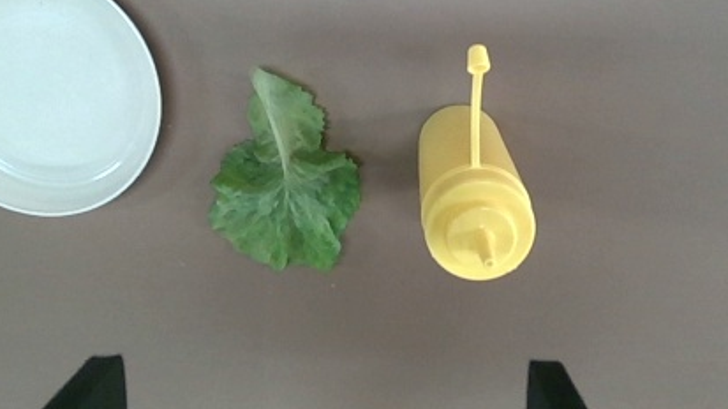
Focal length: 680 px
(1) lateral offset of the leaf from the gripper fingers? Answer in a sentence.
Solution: I need to move sideways to line up with the leaf, and the move is 2.3 inches left.
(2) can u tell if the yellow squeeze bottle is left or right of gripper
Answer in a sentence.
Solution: For alignment with the yellow squeeze bottle, the direction of travel is right.
